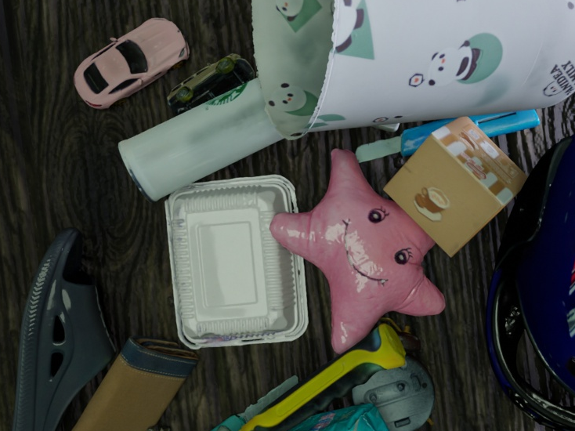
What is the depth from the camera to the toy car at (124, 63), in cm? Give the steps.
Edges: (77, 92), (180, 30)
Real size across the line of sight ≈ 12.3 cm
Apparent size = √((180 - 77)² + (92 - 30)²) = 120 px
Focal length ≈ 720 px
Depth = focal length · real size / apparent size = 720 · 12.3 / 120 = 73.8 cm
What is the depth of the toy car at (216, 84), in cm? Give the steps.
Edges: (167, 103), (250, 63)
Real size across the line of sight ≈ 9.3 cm
Apparent size = √((250 - 167)² + (103 - 63)²) = 92 px
Depth = focal length · real size / apparent size = 720 · 9.3 / 92 = 72.8 cm
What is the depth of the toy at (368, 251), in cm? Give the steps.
Edges: (334, 149), (423, 316)
Real size across the line of sight ≈ 18.8 cm
Apparent size = √((423 - 334)² + (316 - 149)²) = 189 px
Depth = focal length · real size / apparent size = 720 · 18.8 / 189 = 71.6 cm
